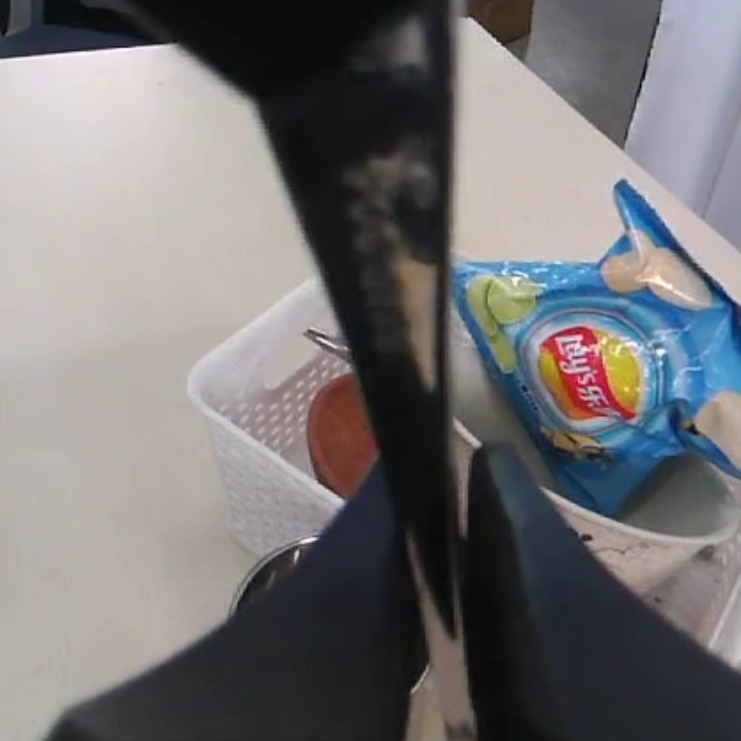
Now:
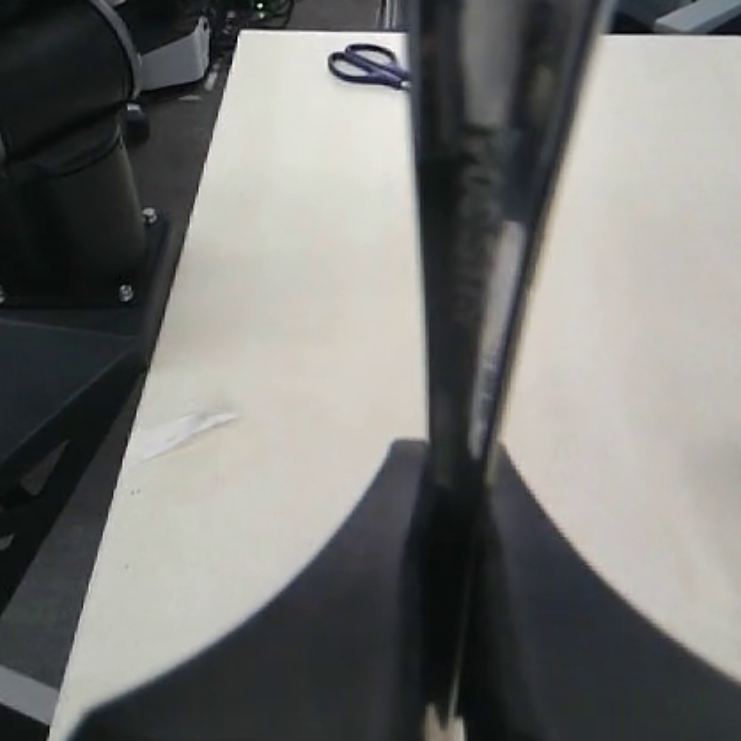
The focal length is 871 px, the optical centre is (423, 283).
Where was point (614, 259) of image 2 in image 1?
[89, 315]
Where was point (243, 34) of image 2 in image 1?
out of view
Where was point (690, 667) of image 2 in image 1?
on the gripper
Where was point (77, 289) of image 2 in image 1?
out of view
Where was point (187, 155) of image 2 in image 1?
out of view
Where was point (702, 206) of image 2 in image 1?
[199, 231]
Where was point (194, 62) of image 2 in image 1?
out of view
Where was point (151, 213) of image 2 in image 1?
out of view
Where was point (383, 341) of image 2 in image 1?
out of view
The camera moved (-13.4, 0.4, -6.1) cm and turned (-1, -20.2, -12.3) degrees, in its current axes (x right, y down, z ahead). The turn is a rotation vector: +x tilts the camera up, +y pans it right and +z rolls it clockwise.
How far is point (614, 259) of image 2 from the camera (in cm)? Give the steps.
Match in image 1: (89, 315)
Lens distortion: small
Corrected for the turn = (89, 315) rotated by (1, 20.2, 12.3) degrees = (411, 263)
Parallax in x = 411 - 614 = -203 px
Pixels from centre = 411 - 423 = -12 px
Depth = (focal length * move right - pixels from centre * move ahead) / parallax = (871 * (-13.4) - (-12) * (-6.1)) / (-203) = (-11671.4 - 73.2) / (-203) = -11744.6 / (-203) = 57.9 cm
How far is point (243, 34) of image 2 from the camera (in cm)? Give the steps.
Match in image 1: out of view, so can't triangulate
Depth ~ 81.5 cm
